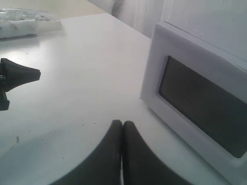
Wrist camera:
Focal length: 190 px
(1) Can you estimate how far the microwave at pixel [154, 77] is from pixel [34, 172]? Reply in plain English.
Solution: Estimated: 34.3 centimeters.
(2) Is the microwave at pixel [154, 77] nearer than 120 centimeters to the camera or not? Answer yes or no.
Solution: Yes
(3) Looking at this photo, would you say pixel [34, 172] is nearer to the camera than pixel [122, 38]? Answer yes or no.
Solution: Yes
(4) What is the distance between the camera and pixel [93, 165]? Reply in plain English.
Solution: Roughly 7.0 centimeters.
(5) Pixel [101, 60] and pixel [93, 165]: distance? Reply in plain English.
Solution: Looks like 70.0 centimeters.
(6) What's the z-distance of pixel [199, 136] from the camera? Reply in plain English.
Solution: It's about 42.9 centimeters away.
